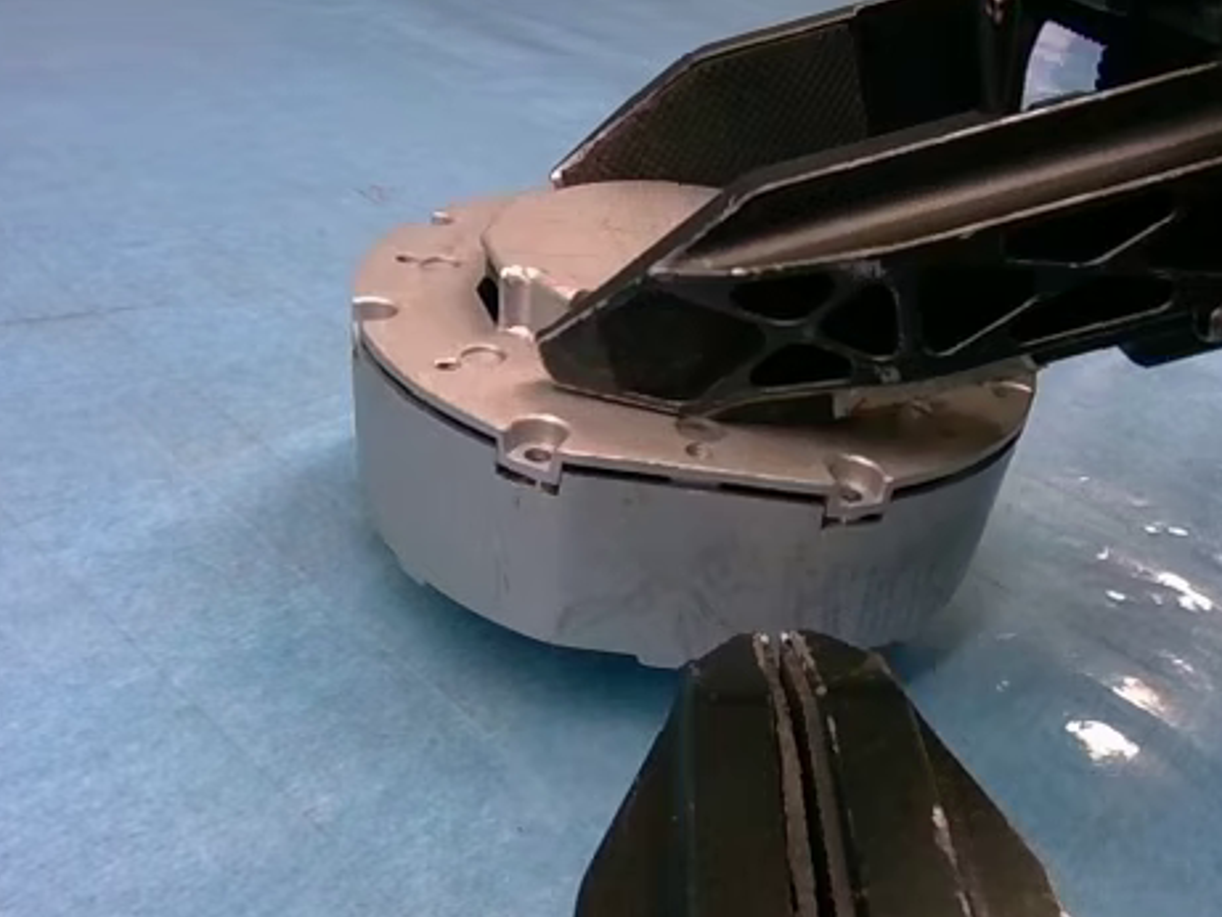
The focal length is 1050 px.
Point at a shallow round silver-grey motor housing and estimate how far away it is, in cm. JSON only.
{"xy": [600, 526], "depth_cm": 11.5}
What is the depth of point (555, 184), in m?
0.16
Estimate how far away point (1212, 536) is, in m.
0.20
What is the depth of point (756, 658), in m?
0.09
